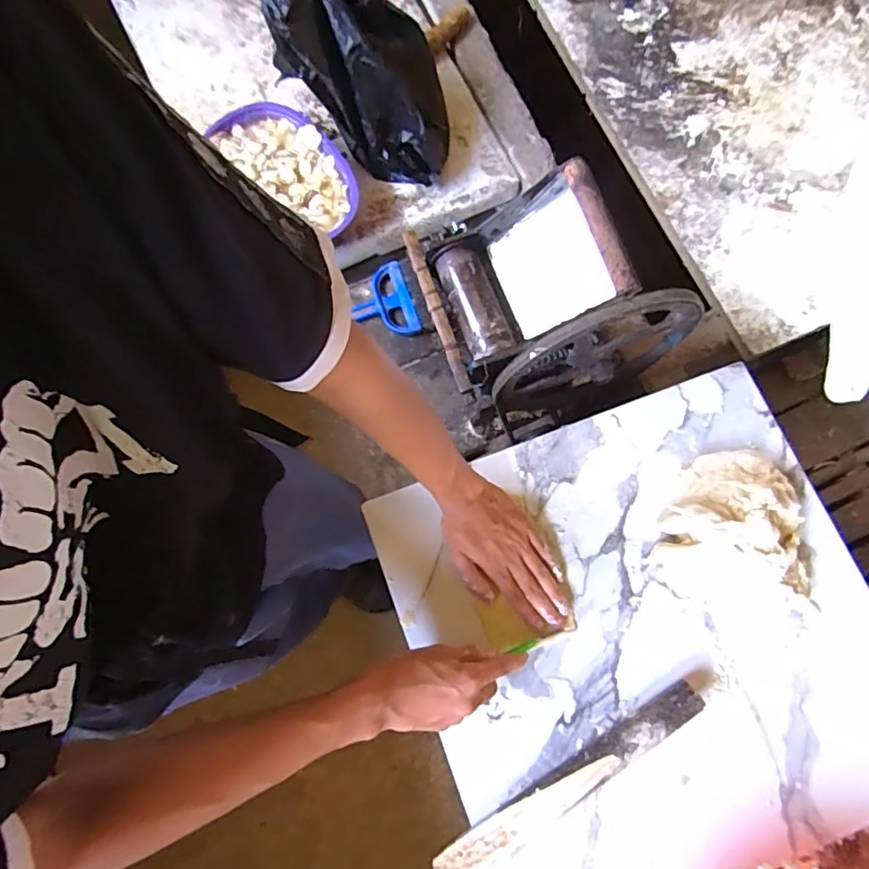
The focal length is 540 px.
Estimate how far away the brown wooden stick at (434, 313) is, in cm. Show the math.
Edge pixels: (407, 230), (468, 397)
True size ≈ 22.3 cm
Size in pixels = √((468 - 407)² + (397 - 230)²) = 178 px
Depth = focal length · true size / size in pixels = 540 · 22.3 / 178 = 67.7 cm
